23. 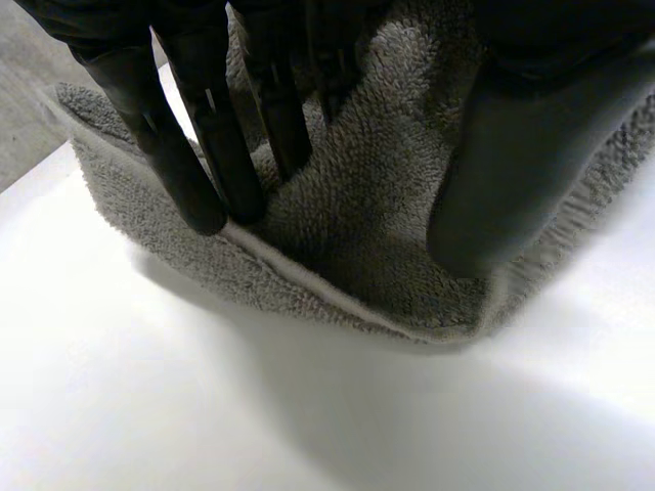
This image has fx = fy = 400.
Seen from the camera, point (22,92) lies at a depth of 50.0 cm.
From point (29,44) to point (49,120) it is 8.9 cm.
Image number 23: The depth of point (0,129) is 49.3 cm.
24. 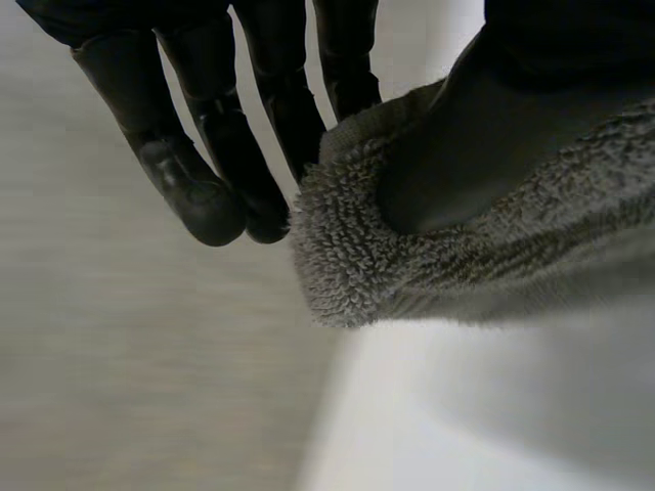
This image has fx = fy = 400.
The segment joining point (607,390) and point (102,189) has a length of 53.4 cm.
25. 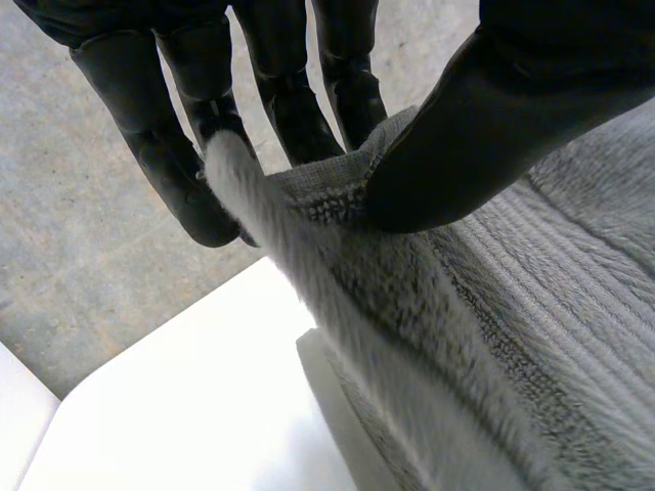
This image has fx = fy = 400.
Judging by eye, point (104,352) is 54.7 cm from the camera.
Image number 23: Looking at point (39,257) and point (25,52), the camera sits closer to point (39,257).
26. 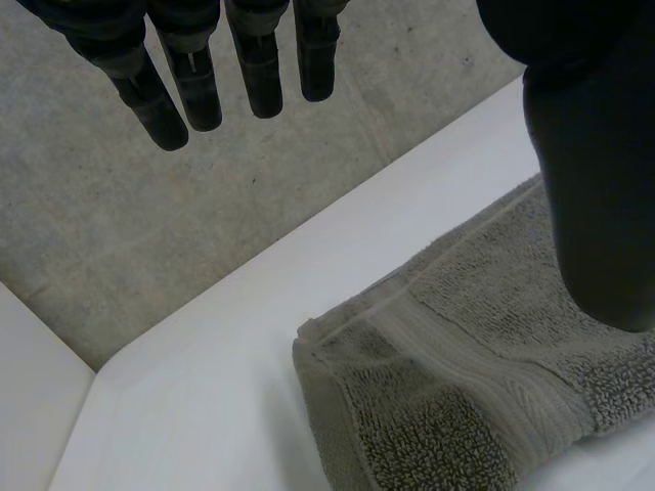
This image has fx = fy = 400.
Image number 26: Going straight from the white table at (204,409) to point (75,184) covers 38.0 cm.
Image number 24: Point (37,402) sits 44.3 cm from the camera.
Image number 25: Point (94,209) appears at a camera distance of 51.7 cm.
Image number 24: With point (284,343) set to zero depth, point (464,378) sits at -16.4 cm.
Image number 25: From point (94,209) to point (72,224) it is 3.3 cm.
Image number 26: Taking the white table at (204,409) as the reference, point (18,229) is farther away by 18.7 cm.
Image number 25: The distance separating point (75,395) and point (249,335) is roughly 28.2 cm.
